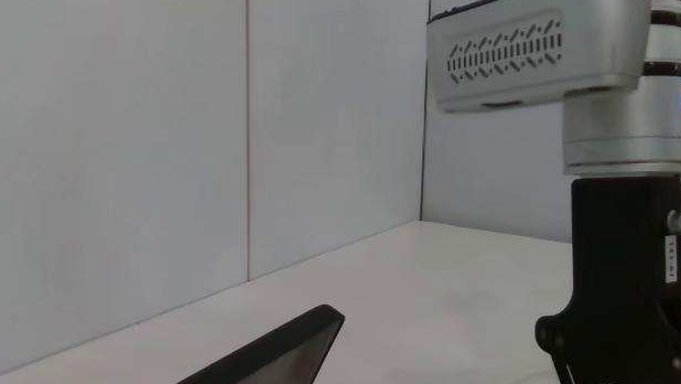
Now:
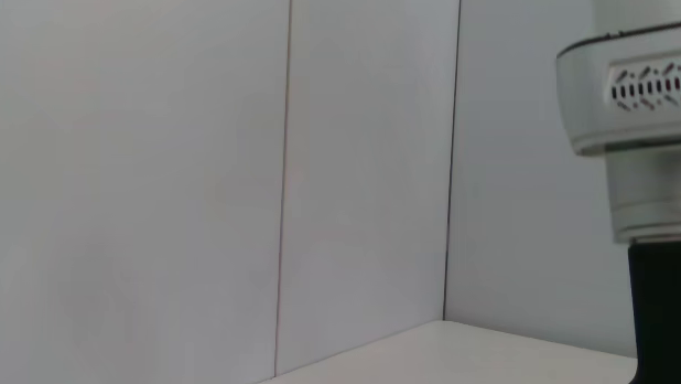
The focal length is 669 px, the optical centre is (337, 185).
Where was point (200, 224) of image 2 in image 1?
[157, 120]
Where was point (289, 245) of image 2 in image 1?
[257, 144]
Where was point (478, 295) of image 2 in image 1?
[455, 193]
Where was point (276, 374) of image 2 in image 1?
[249, 279]
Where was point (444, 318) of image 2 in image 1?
[421, 218]
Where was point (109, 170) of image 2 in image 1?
[48, 57]
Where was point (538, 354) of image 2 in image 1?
[516, 250]
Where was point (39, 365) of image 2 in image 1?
out of view
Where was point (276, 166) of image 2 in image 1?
[239, 56]
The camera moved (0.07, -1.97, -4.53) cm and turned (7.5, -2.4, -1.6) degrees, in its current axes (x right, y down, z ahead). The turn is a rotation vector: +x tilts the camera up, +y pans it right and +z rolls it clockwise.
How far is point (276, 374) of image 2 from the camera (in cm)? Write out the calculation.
Match in image 1: (249, 279)
Lens distortion: small
With the camera's turn undone = (249, 279) rotated by (-7.5, 2.4, 1.6) degrees = (272, 368)
Disparity in y = 368 - 374 = -6 px, too small to triangulate
Depth ≈ 73.1 cm
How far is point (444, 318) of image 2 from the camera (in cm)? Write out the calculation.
Match in image 1: (421, 218)
Lens distortion: small
With the camera's turn undone = (421, 218) rotated by (-7.5, 2.4, 1.6) degrees = (449, 310)
Disparity in y = 310 - 318 = -8 px, too small to triangulate
Depth ≈ 104.5 cm
